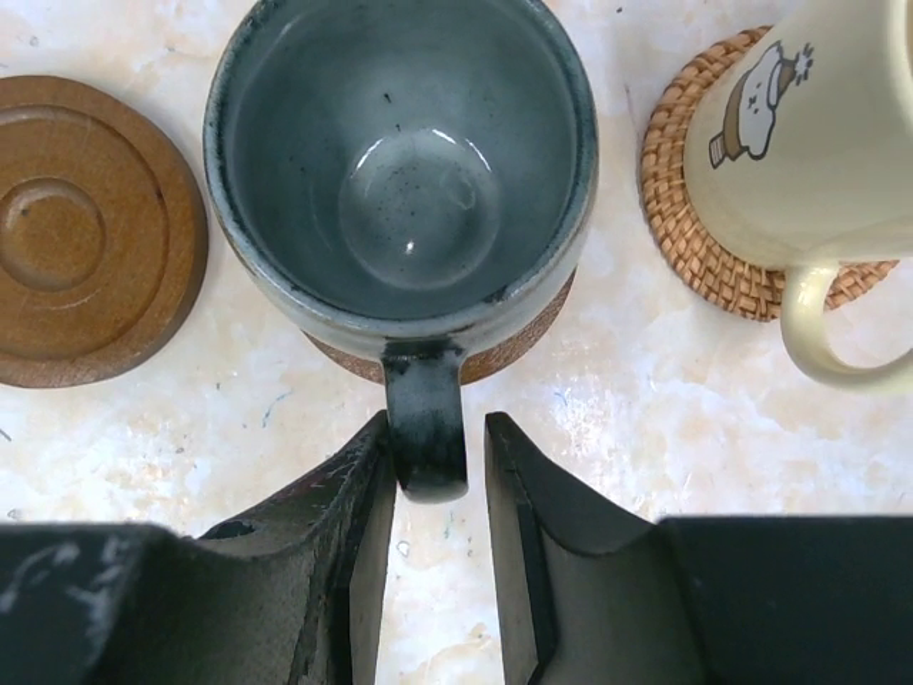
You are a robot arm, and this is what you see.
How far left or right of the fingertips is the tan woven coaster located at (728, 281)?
About 0.104 m to the right.

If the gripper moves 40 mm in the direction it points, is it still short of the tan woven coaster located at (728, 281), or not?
yes

